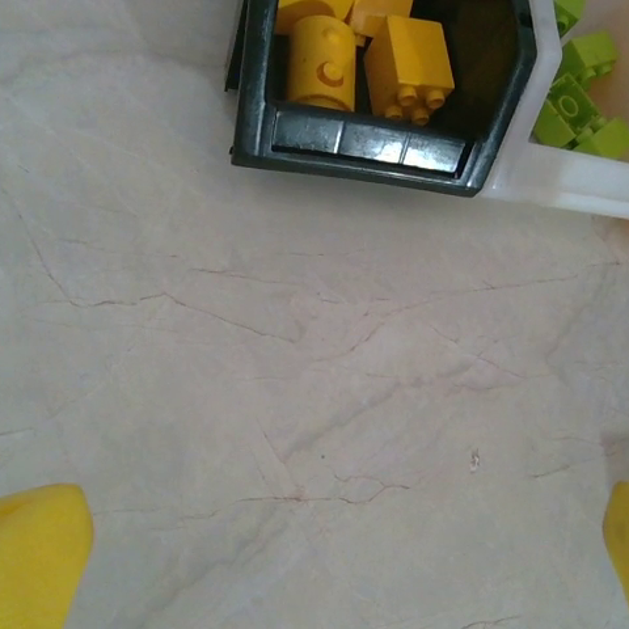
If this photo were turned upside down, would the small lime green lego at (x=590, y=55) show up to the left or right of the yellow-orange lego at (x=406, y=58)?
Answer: Left.
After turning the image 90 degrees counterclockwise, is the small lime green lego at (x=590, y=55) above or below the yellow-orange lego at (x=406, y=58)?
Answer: Above.
